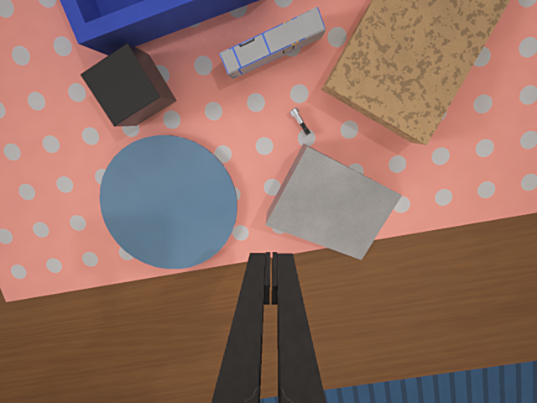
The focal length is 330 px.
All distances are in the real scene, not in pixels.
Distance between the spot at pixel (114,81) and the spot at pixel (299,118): 11 centimeters
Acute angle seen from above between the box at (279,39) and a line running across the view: 23 deg
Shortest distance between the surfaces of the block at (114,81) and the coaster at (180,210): 1 centimeter
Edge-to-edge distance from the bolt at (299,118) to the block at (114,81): 7 centimeters
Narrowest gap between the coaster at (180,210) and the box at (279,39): 5 centimeters
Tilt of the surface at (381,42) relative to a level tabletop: 9 deg
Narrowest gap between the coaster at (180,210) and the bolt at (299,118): 6 centimeters
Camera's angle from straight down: 14 deg
